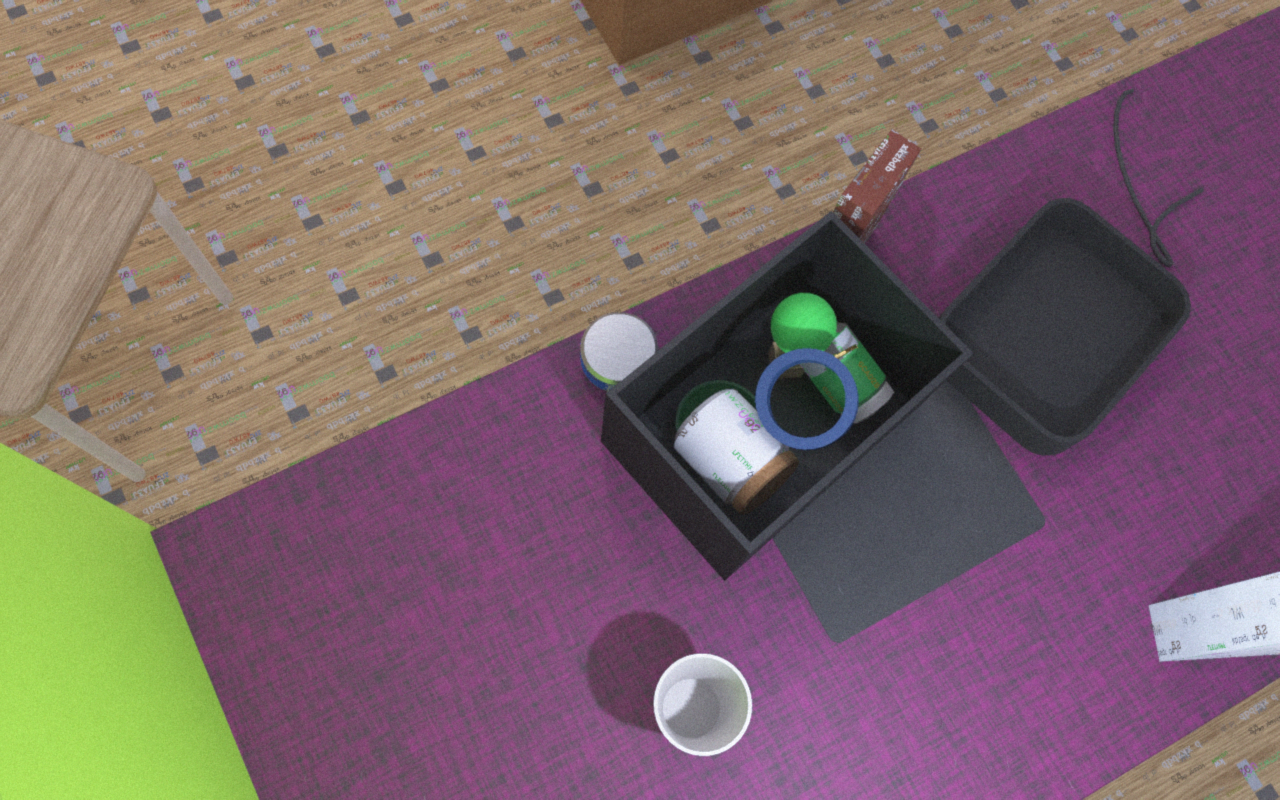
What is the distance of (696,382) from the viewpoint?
1.229 m

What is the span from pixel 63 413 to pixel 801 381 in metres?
1.537

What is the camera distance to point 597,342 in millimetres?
1203

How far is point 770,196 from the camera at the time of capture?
2.334 metres

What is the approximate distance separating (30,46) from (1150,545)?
2336mm

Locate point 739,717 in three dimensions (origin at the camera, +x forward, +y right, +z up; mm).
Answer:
(1048, 94, -300)

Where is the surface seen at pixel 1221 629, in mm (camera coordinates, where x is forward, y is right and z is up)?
(1059, 555, -219)

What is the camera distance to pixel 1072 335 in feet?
4.184

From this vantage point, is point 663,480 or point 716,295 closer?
point 663,480

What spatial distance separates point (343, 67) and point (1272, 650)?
6.646 ft

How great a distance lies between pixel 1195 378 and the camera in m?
1.273

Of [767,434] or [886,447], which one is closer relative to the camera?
[767,434]

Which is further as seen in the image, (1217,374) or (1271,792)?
(1271,792)

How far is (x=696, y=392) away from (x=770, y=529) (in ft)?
0.766

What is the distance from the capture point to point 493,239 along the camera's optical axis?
226.5cm

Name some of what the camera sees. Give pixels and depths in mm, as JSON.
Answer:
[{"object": "jar", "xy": [860, 371], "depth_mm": 1160}]

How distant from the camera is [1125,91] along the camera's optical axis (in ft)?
4.525

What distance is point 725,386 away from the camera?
3.951 ft
